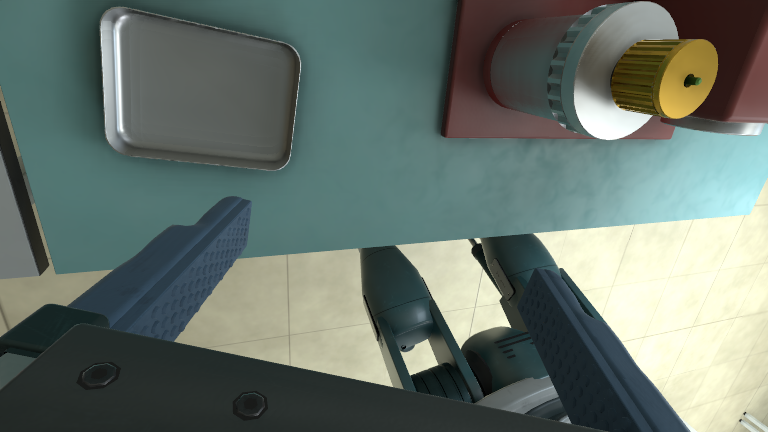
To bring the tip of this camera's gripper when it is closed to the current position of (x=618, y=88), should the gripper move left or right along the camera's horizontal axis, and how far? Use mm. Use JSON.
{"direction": "right", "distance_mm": 149}

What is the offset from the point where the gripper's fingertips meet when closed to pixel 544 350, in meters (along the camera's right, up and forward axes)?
(0.051, -0.030, -0.021)

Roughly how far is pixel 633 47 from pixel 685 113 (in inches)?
2.06

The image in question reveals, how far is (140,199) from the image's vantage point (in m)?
0.322

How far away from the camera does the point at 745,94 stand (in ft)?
1.004

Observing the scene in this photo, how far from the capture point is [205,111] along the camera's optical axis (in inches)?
12.25

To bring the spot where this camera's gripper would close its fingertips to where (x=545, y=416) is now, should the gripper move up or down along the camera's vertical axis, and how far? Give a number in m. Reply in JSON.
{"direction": "down", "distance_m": 0.242}

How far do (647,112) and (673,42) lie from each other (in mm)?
41

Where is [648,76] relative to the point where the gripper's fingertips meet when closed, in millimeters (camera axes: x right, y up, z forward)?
(155, 99, 79)

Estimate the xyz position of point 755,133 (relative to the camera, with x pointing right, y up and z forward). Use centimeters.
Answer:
(32.9, 7.3, 34.3)

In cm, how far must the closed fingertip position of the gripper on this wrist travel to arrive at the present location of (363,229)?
25.0

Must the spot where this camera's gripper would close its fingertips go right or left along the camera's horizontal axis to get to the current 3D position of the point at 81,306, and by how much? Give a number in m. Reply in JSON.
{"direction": "left", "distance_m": 0.064}

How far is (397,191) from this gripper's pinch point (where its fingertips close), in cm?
24.7

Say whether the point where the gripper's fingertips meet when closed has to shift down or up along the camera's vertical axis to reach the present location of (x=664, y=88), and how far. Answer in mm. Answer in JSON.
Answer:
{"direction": "up", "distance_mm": 90}

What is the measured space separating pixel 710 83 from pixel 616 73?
52 mm

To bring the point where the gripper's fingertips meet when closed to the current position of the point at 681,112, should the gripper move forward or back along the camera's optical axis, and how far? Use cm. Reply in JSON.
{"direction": "forward", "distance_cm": 8.6}

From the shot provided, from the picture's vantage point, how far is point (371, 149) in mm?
369

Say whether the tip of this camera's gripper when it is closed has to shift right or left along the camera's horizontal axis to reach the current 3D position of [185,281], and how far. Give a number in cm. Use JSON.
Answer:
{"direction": "left", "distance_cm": 5.4}

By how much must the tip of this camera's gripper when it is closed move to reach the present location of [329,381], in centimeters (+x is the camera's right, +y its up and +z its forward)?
(-1.1, -1.0, -9.1)

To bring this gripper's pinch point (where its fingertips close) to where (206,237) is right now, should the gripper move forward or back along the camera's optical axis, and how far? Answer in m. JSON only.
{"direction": "back", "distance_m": 0.038}
